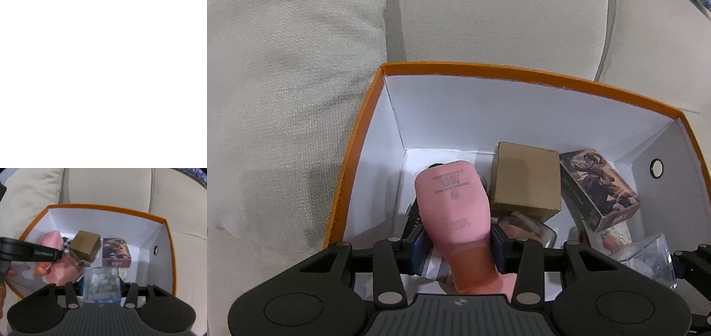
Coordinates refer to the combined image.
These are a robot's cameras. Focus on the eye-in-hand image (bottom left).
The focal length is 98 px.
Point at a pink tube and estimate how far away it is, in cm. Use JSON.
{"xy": [53, 241], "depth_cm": 17.3}
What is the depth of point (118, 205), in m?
0.310
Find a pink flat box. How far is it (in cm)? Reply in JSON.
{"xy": [67, 271], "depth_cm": 18.0}
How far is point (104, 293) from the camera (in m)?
0.100
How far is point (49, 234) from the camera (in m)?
0.180
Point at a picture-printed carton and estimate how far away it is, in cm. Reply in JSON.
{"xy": [116, 252], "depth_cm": 19.2}
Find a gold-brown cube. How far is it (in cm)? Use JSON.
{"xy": [85, 245], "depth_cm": 21.0}
